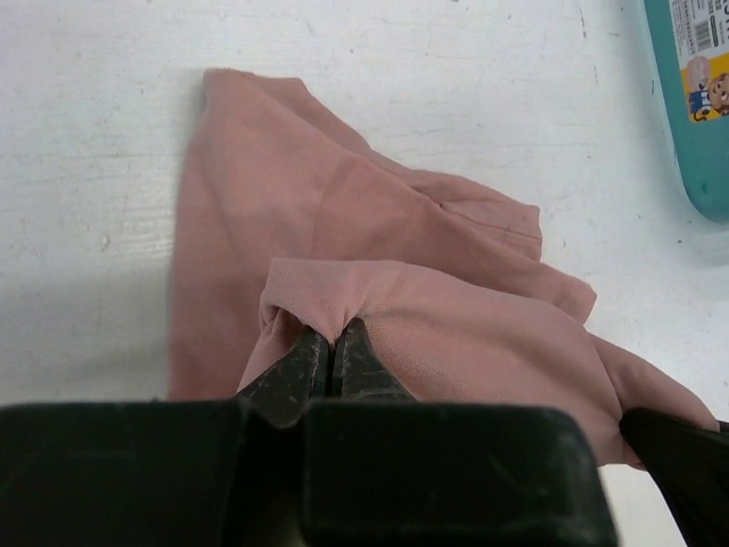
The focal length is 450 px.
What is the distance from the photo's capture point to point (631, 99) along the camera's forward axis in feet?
1.121

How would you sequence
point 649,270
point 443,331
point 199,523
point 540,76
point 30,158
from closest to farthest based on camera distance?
1. point 199,523
2. point 443,331
3. point 30,158
4. point 540,76
5. point 649,270

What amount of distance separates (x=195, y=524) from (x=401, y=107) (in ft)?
0.869

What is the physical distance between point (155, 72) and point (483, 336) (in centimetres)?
19.7

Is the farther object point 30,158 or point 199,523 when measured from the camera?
point 30,158

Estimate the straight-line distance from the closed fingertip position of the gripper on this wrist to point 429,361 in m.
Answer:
0.036

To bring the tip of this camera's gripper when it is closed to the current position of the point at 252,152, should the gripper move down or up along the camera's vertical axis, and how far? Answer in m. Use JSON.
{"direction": "up", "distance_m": 0.078}

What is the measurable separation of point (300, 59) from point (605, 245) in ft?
0.833

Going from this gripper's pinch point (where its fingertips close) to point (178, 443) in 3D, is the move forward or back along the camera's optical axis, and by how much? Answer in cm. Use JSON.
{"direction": "back", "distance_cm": 11.6}

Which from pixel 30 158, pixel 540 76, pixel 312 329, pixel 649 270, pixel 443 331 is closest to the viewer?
pixel 312 329

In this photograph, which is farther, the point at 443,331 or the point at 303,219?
the point at 303,219

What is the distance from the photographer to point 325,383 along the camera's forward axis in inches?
4.46

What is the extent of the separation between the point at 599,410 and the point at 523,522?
7.17 inches

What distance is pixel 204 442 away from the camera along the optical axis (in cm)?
3.8

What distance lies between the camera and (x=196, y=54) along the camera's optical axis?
0.224 metres

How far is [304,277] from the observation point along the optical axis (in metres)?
0.143

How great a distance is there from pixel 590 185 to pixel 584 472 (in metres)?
0.344

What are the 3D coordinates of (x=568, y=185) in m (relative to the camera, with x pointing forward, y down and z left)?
(0.319, -0.066, -0.153)

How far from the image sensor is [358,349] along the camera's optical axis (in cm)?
11.2

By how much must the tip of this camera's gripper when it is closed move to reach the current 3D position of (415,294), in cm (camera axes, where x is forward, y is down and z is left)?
(1.2, -1.1, -2.7)

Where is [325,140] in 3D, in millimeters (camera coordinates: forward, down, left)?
(232, -71, 16)

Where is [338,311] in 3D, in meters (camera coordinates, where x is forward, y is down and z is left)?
(0.137, 0.010, 0.005)

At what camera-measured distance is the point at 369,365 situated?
0.100 m

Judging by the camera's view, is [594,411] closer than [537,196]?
Yes

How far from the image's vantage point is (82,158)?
0.676 feet

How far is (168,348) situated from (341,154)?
0.132m

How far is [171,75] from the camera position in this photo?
220mm
